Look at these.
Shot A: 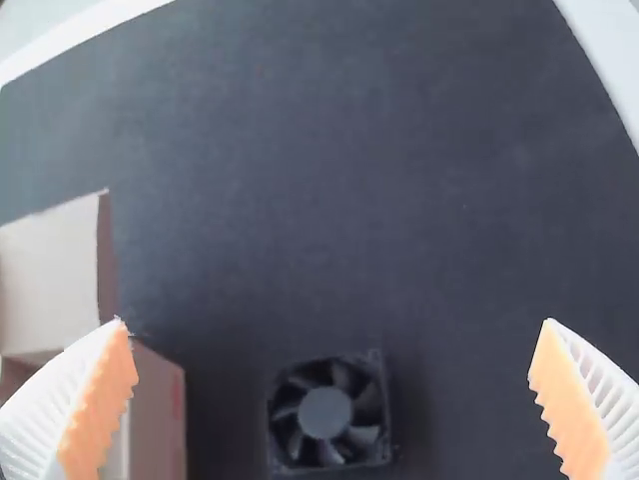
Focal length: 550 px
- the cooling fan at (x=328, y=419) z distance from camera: 38.7 centimetres
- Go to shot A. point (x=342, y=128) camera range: 55.7 centimetres
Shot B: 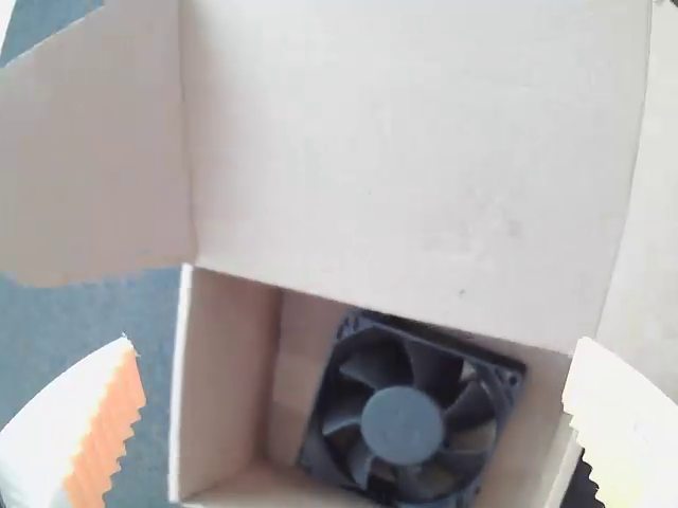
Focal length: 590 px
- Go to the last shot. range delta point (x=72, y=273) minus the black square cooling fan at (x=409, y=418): -7.4 centimetres
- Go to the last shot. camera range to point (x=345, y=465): 29.1 centimetres
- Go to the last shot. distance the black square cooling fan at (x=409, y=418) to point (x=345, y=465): 4.8 centimetres
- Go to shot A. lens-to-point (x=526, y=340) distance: 40.3 centimetres
